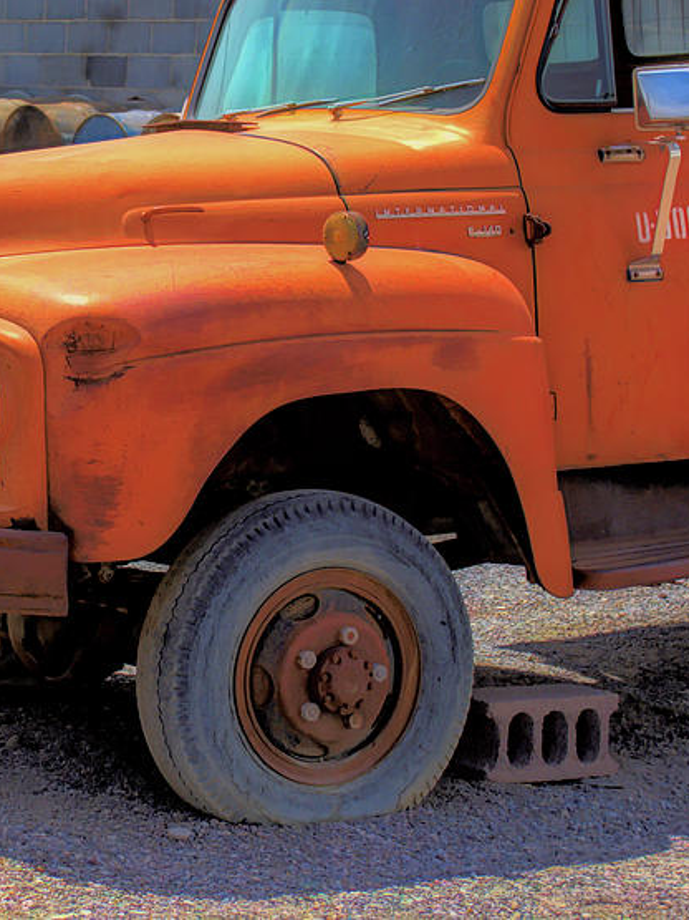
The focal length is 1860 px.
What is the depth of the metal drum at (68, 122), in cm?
1148.4
